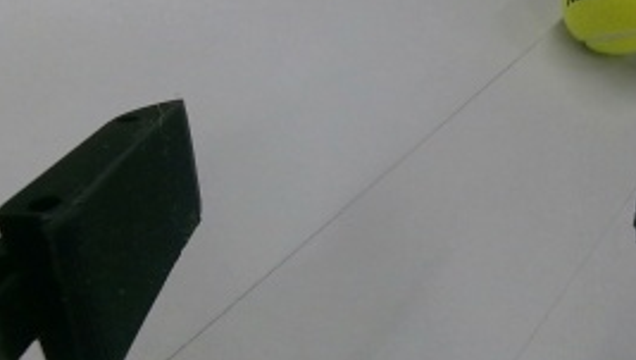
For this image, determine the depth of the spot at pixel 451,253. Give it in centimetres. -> About 21 centimetres
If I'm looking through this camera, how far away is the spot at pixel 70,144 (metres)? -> About 0.24 metres
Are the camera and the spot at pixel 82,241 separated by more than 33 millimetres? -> Yep
